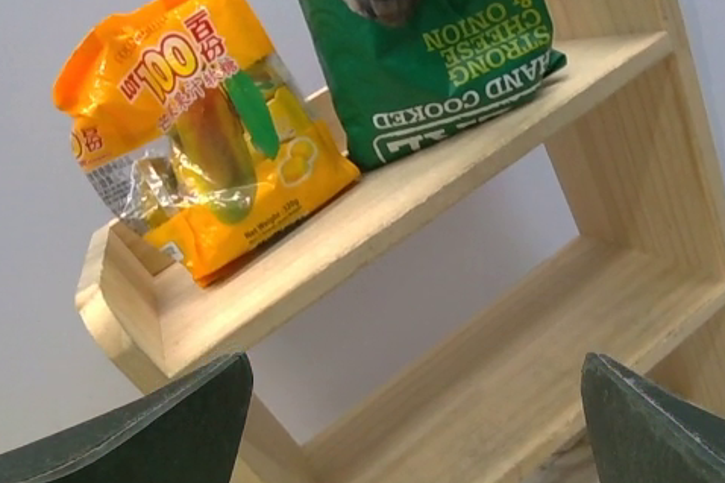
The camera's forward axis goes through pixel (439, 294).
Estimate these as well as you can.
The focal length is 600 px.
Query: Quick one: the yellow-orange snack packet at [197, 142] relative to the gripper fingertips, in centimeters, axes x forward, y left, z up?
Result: (21.7, 14.3, 11.3)
